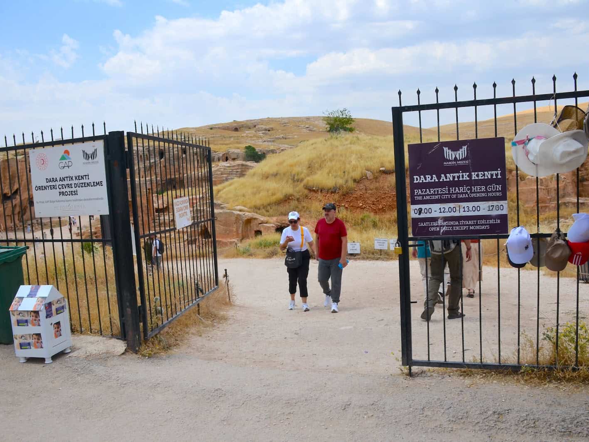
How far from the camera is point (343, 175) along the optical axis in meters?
27.0

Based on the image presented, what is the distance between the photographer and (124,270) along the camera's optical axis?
5668 mm

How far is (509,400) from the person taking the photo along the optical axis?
384 centimetres

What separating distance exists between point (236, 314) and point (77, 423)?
478 centimetres

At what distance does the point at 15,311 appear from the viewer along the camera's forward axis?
5304mm

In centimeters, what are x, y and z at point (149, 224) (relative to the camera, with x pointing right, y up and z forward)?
(-176, -4, 594)

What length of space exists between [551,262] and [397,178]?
56.4 inches

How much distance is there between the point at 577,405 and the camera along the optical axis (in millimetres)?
3682

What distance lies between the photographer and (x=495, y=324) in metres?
6.79

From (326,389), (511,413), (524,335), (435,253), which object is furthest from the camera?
(435,253)

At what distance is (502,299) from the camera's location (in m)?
8.47

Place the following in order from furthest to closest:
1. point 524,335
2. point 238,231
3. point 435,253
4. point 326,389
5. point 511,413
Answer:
point 238,231, point 435,253, point 524,335, point 326,389, point 511,413

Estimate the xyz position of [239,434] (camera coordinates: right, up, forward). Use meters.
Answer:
(-0.41, -1.62, 3.72)

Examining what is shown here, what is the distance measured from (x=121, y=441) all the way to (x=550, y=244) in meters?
3.76

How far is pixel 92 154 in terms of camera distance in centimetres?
567

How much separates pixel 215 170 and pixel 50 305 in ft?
121

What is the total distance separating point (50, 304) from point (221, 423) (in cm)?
264

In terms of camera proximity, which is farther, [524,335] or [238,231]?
[238,231]

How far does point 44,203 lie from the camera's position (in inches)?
237

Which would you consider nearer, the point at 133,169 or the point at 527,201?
the point at 133,169

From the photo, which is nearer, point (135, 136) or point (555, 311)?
point (135, 136)

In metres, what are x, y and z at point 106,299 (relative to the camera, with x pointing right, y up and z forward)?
(-2.94, -1.23, 7.67)

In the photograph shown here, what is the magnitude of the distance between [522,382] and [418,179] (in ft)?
6.37
